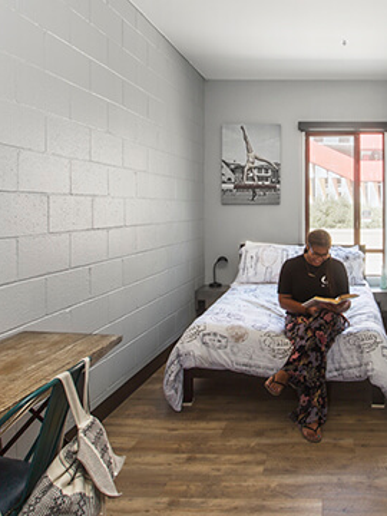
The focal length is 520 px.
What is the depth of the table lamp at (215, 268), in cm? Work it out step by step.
Edges: (222, 255), (214, 288)
Physical size ≈ 33.6 cm
Apparent size = √((222 - 214)² + (288 - 255)²) = 34 px
Distance from the camera = focal length × physical size / apparent size = 520 × 33.6 / 34 = 513.9 cm
